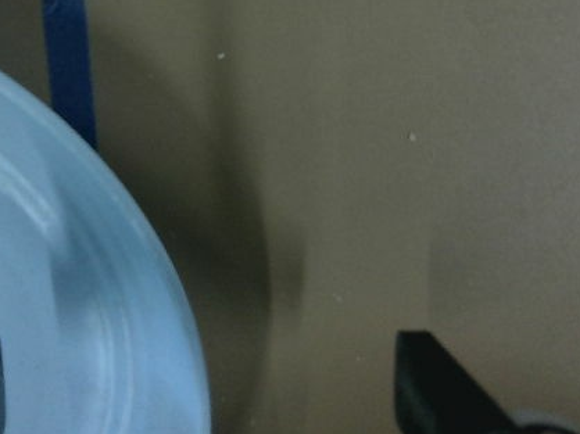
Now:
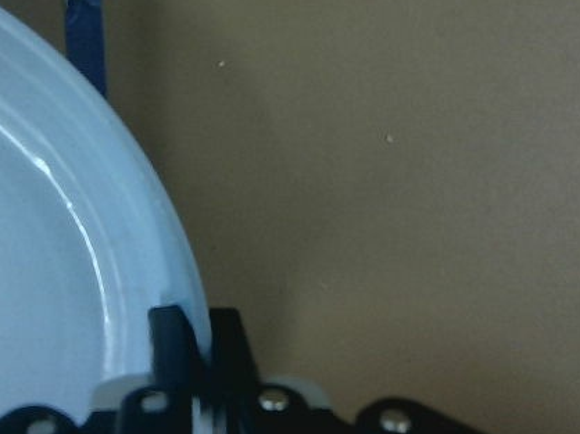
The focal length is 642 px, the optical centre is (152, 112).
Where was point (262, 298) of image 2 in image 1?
[270, 313]
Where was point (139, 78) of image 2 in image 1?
[128, 73]
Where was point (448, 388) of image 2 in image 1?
hidden
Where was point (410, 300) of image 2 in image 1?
[433, 313]
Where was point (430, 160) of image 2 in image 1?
[458, 160]
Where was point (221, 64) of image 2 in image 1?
[220, 56]
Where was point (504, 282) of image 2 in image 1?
[538, 293]
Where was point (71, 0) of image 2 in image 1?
out of view
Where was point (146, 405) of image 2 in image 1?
on the gripper
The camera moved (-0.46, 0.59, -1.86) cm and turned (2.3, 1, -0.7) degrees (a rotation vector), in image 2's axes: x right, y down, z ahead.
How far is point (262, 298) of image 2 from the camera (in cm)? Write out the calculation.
Same point in image 1: (270, 313)
Lens distortion: small
Corrected for the turn = (270, 313) rotated by (-2.3, -1, 0.7) degrees = (257, 342)
Disparity in y = 342 − 298 = 44 px
Pixels from centre = 342 − 112 = 230 px
Depth = (focal length × move down − pixels from centre × move ahead) / disparity = (642 × 0.59 − 230 × (-1.86)) / 44 = (378.78 − (-427.8)) / 44 = 806.58 / 44 = 18.3 cm
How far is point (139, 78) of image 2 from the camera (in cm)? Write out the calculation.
Same point in image 1: (128, 73)
Lens distortion: small
Corrected for the turn = (128, 73) rotated by (-2.3, -1, 0.7) degrees = (117, 98)
Disparity in x = 117 − 139 = -22 px
Pixels from centre = 117 − 152 = -35 px
Depth = (focal length × move right − pixels from centre × move ahead) / disparity = (642 × (-0.46) − (-35) × (-1.86)) / (-22) = (-295.32 − 65.1) / (-22) = -360.42 / (-22) = 16.4 cm
